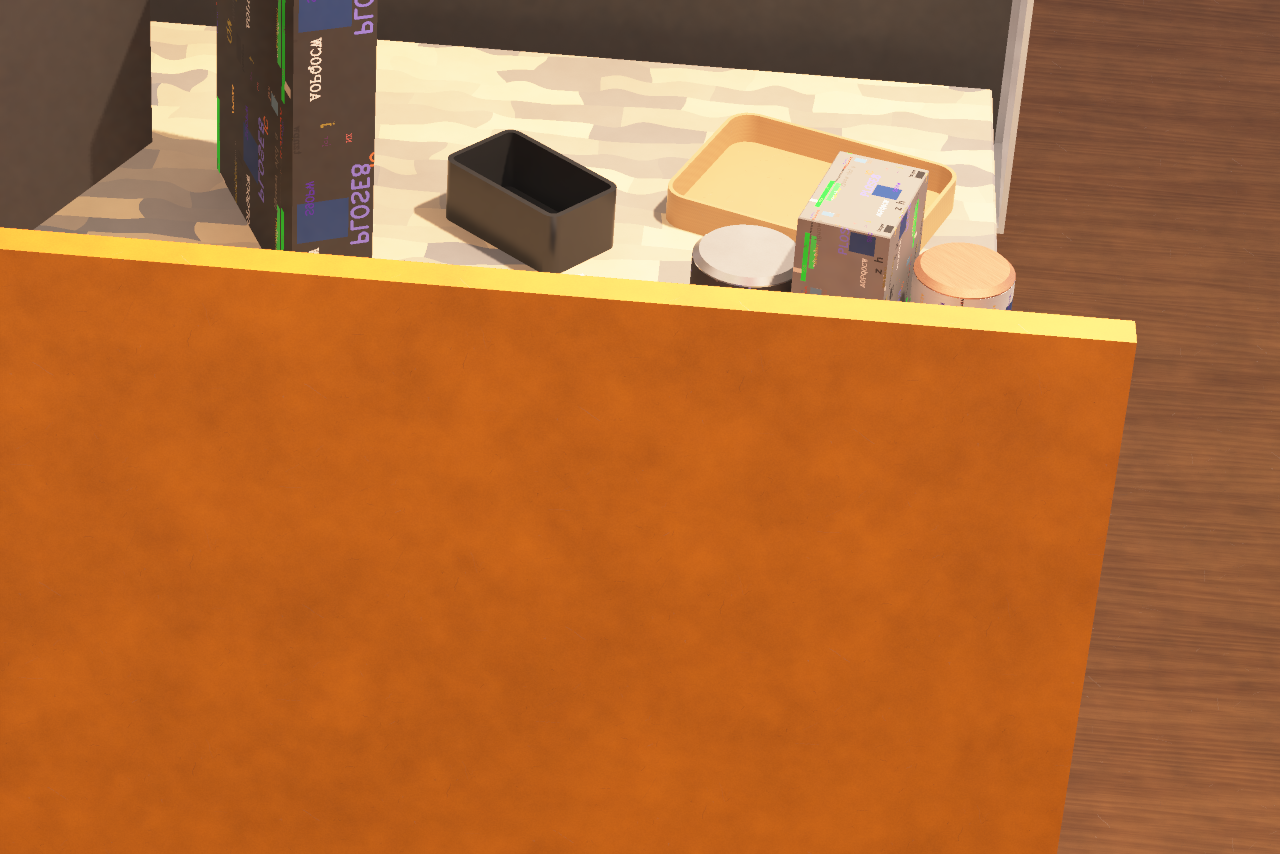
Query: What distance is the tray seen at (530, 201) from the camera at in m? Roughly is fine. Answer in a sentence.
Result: The tray seen at (530, 201) sits about 2.7 m away.
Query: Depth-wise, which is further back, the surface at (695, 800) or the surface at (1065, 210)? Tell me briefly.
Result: the surface at (1065, 210)
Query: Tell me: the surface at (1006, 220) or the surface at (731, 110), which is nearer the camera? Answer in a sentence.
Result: It's the surface at (731, 110).
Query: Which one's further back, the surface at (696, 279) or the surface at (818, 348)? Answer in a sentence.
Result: It's the surface at (696, 279).
